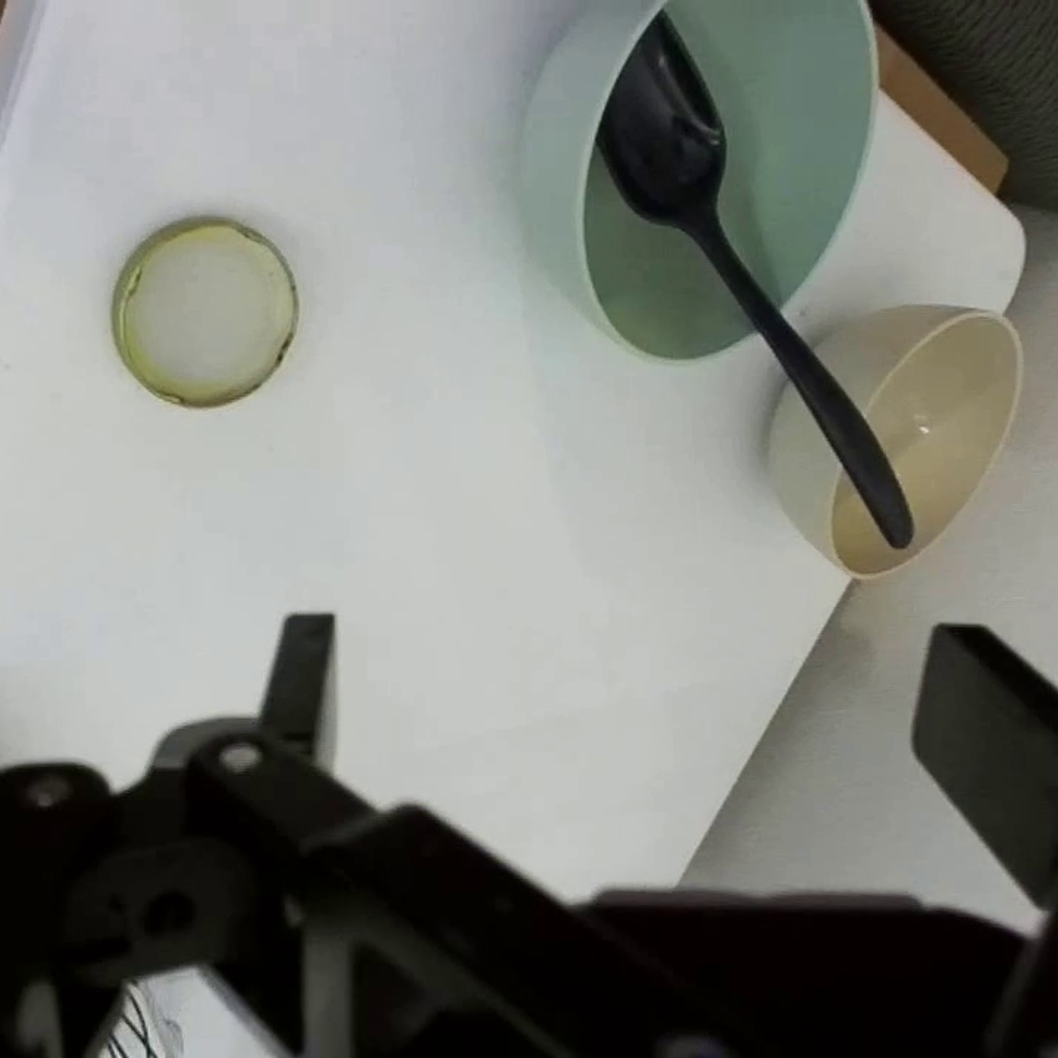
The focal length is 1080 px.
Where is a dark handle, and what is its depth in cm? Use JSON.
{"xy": [832, 409], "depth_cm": 42.9}
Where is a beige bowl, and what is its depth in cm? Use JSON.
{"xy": [944, 401], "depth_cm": 59.1}
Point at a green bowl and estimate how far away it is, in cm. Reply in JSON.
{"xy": [781, 49], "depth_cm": 41.0}
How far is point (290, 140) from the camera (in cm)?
37.3
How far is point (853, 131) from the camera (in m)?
0.425
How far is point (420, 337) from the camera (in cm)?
44.2
